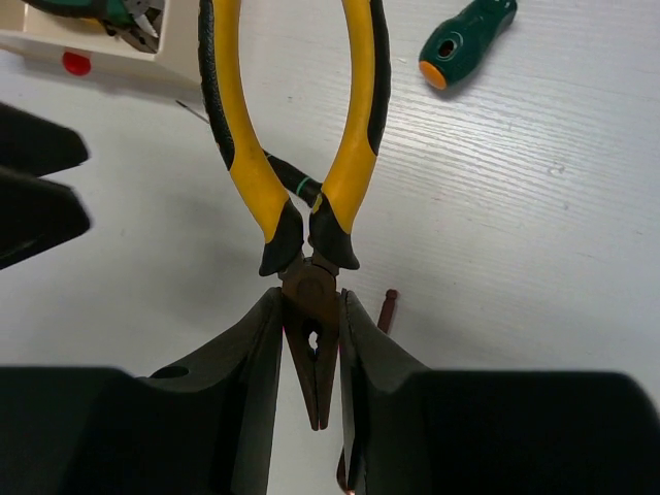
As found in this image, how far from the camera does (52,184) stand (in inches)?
4.40

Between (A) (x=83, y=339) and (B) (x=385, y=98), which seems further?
(A) (x=83, y=339)

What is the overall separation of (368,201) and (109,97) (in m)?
0.248

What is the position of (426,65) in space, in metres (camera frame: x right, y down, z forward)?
(0.057, -0.112, 0.238)

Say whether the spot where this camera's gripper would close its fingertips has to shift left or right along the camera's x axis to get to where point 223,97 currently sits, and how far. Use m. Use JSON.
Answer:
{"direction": "left", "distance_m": 0.026}

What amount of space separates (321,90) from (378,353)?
0.244 meters

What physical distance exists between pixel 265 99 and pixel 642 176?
0.251 m

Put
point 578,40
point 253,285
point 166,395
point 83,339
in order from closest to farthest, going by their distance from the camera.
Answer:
1. point 166,395
2. point 578,40
3. point 253,285
4. point 83,339

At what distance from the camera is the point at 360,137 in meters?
0.125

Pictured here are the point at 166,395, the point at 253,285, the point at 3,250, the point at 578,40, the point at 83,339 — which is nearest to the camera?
the point at 166,395

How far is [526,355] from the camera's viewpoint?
0.259 meters

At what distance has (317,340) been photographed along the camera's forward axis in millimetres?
144

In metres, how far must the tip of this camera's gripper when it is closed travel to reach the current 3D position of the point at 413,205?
0.148

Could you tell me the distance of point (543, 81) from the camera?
0.244 metres

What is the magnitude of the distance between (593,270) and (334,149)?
0.184 metres

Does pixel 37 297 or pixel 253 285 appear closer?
pixel 253 285

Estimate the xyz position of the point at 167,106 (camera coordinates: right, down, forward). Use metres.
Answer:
(-0.133, -0.120, 0.329)

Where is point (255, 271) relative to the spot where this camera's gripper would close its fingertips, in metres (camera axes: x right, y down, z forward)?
(-0.052, -0.002, 0.166)

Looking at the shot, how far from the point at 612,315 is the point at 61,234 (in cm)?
28.2

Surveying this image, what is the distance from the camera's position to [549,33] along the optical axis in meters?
0.241

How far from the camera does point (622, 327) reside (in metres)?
0.241

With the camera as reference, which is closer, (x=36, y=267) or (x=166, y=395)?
(x=166, y=395)

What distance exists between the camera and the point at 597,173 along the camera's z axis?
239 millimetres

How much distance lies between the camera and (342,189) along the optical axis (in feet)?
0.419

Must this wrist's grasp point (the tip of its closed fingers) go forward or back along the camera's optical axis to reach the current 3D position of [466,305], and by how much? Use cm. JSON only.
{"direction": "forward", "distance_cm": 11.9}

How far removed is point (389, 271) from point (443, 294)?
0.131ft

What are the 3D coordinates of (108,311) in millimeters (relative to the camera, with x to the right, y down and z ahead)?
(-203, 53, 367)
